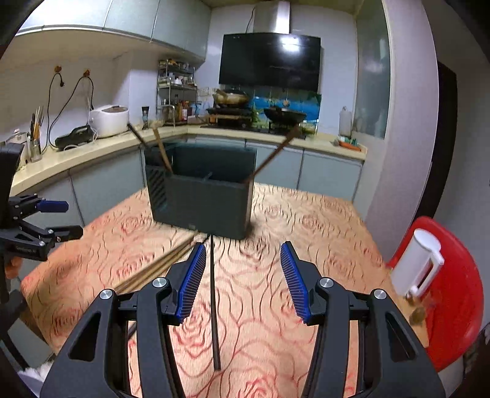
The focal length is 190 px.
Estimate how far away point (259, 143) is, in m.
1.127
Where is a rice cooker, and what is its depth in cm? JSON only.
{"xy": [109, 120], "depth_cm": 86.3}
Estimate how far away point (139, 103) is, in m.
1.124
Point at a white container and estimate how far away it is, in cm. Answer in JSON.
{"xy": [346, 116], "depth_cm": 125.0}
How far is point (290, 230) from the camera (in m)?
0.394
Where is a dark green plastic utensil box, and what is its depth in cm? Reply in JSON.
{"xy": [205, 197], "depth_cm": 32.5}
